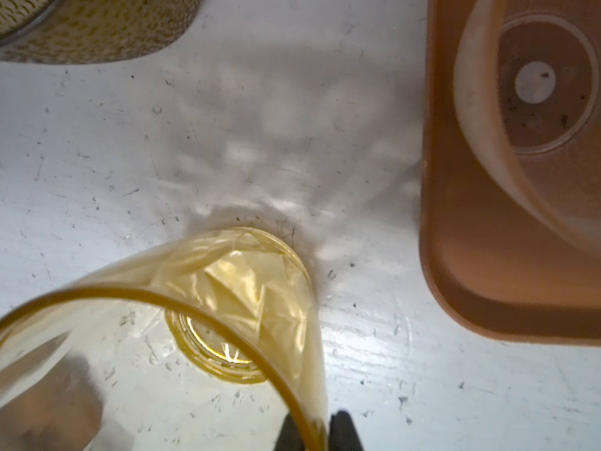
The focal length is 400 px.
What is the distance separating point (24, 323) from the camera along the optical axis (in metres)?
0.089

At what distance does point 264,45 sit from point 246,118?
0.087ft

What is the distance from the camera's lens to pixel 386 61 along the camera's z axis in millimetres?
146

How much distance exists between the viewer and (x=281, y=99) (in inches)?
6.08

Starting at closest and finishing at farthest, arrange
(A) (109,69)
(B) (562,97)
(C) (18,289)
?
(B) (562,97), (A) (109,69), (C) (18,289)

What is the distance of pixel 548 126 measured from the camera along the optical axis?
13.6 centimetres

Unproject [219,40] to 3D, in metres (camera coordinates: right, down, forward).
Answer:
(-0.030, -0.067, 0.152)

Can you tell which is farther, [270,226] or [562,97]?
[270,226]

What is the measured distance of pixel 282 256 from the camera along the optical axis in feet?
0.539

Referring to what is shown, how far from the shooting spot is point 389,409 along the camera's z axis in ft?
0.585

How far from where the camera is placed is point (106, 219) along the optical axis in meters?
0.175

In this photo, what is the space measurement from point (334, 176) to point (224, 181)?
0.147 feet

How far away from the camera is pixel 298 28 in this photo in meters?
0.147

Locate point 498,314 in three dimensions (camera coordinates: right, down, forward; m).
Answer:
(0.078, 0.032, 0.156)

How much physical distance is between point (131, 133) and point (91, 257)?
0.180ft

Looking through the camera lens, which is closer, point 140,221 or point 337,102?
point 337,102

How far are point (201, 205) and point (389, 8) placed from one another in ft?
0.335

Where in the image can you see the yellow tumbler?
[131, 407]
